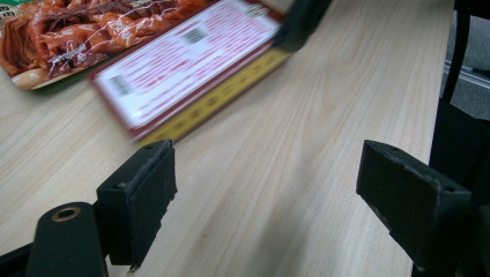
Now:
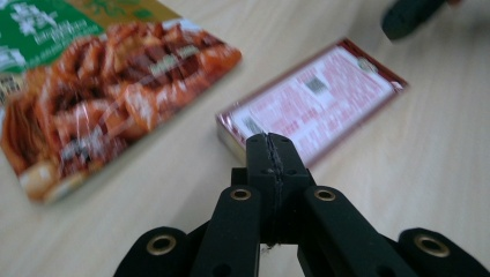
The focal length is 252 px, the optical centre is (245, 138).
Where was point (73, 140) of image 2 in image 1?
[60, 51]
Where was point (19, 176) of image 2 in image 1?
[11, 77]
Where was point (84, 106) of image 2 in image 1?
[72, 29]
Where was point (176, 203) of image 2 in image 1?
hidden
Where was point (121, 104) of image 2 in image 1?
[104, 28]
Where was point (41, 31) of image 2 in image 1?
out of view
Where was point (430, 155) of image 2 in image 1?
[377, 73]
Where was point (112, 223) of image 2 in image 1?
[91, 115]
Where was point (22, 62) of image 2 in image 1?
out of view
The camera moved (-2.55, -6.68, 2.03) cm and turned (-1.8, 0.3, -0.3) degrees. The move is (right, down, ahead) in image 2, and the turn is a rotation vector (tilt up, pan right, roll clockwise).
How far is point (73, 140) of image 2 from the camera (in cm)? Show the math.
Match in image 1: (60, 51)
Lens distortion: small
Corrected for the turn = (60, 51) rotated by (1.8, -0.3, 0.3) degrees = (56, 41)
Parallax in y = 41 − 140 = -99 px
Pixels from centre = 41 − 138 = -97 px
Depth = (focal length × move down − pixels from centre × move ahead) ÷ parallax = (252 × (-6.68) − (-97) × 2.03) ÷ (-99) = (-1683.36 − (-196.91)) ÷ (-99) = -1486.45 ÷ (-99) = 15.0 cm
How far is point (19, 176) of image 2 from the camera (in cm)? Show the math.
Match in image 1: (11, 77)
Lens distortion: small
Corrected for the turn = (11, 77) rotated by (1.8, -0.3, 0.3) degrees = (7, 67)
Parallax in y = 67 − 176 = -109 px
Pixels from centre = 67 − 138 = -71 px
Depth = (focal length × move down − pixels from centre × move ahead) ÷ parallax = (252 × (-6.68) − (-71) × 2.03) ÷ (-109) = (-1683.36 − (-144.13)) ÷ (-109) = -1539.23 ÷ (-109) = 14.1 cm
